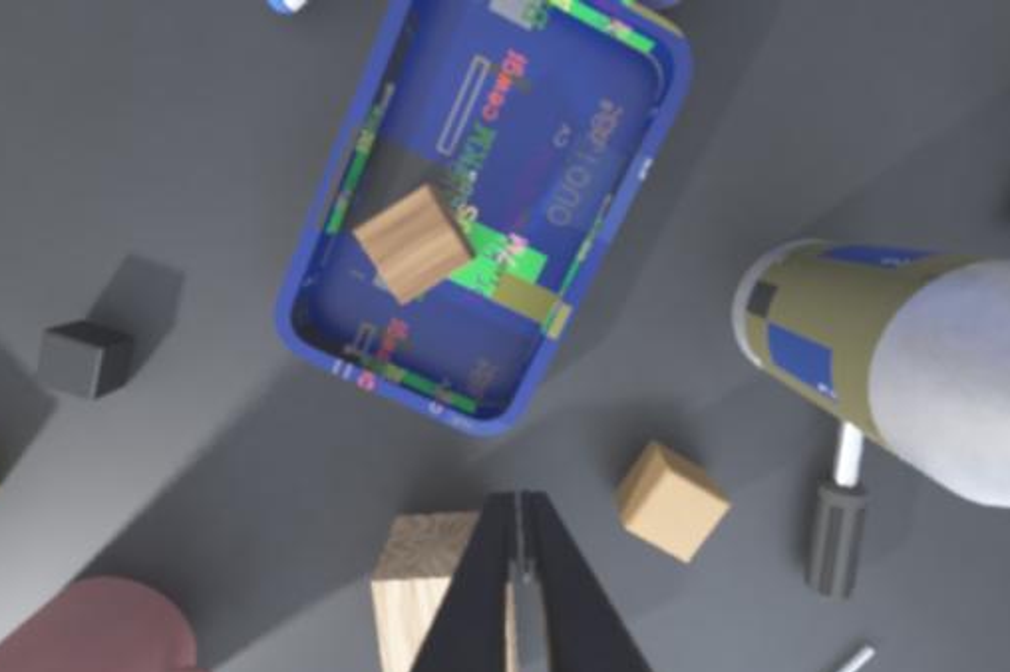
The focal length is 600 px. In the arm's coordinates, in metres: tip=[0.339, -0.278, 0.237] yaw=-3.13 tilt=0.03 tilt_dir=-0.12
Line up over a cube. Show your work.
Cube: pixel (416, 243)
Spot straight below the gripper: (516, 345)
Error right in the picture ~ -0.038 m
Error up in the picture ~ 0.048 m
Picture right, in the arm's axes = (cos(yaw), sin(yaw)) = (cos(-3.13), sin(-3.13)) = (-1.000, -0.012)
Picture up, in the arm's axes = (-sin(yaw), cos(yaw)) = (0.012, -1.000)
Move = error right * picture right + error up * picture up = -0.038 * (-1.000, -0.012) + 0.048 * (0.012, -1.000) = (0.039, -0.048) m
New position = tip + move = (0.339, -0.278) + (0.039, -0.048) = (0.378, -0.326) m
Distance to move = sqrt(0.039**2 + (-0.048)**2) = 0.062 m
Lined up already (within 0.02 m)? 0.062 >= 0.02, so no
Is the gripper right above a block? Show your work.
Block: pixel (671, 502)
Spot straight below the gripper: (516, 345)
Error right in the picture ~ 0.067 m
Error up in the picture ~ -0.064 m
Picture right, in the arm's axes = (cos(yaw), sin(yaw)) = (cos(-3.13), sin(-3.13)) = (-1.000, -0.012)
Picture up, in the arm's axes = (-sin(yaw), cos(yaw)) = (0.012, -1.000)
Move = error right * picture right + error up * picture up = 0.067 * (-1.000, -0.012) + (-0.064) * (0.012, -1.000) = (-0.068, 0.063) m
New position = tip + move = (0.339, -0.278) + (-0.068, 0.063) = (0.271, -0.215) m
Distance to move = sqrt((-0.068)**2 + 0.063**2) = 0.093 m
Lined up (within 0.02 m)? 0.093 >= 0.02, so no
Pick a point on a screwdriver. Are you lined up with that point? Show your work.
Screwdriver: pixel (838, 523)
Spot straight below the gripper: (516, 345)
Error right in the picture ~ 0.150 m
Error up in the picture ~ -0.082 m
Picture right, in the arm's axes = (cos(yaw), sin(yaw)) = (cos(-3.13), sin(-3.13)) = (-1.000, -0.012)
Picture up, in the arm's axes = (-sin(yaw), cos(yaw)) = (0.012, -1.000)
Move = error right * picture right + error up * picture up = 0.150 * (-1.000, -0.012) + (-0.082) * (0.012, -1.000) = (-0.151, 0.080) m
New position = tip + move = (0.339, -0.278) + (-0.151, 0.080) = (0.188, -0.198) m
Distance to move = sqrt((-0.151)**2 + 0.080**2) = 0.171 m
Lined up (within 0.02 m)? 0.171 >= 0.02, so no
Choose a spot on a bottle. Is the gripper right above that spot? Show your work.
Bottle: pixel (965, 366)
Spot straight below the gripper: (516, 345)
Error right in the picture ~ 0.105 m
Error up in the picture ~ 0.025 m (measured in the arm's xy plane; from this camera angle, the point appears below the landing spot)
Picture right, in the arm's axes = (cos(yaw), sin(yaw)) = (cos(-3.13), sin(-3.13)) = (-1.000, -0.012)
Picture up, in the arm's axes = (-sin(yaw), cos(yaw)) = (0.012, -1.000)
Move = error right * picture right + error up * picture up = 0.105 * (-1.000, -0.012) + 0.025 * (0.012, -1.000) = (-0.105, -0.026) m
New position = tip + move = (0.339, -0.278) + (-0.105, -0.026) = (0.234, -0.304) m
Distance to move = sqrt((-0.105)**2 + (-0.026)**2) = 0.108 m
Lined up (within 0.02 m)? 0.108 >= 0.02, so no
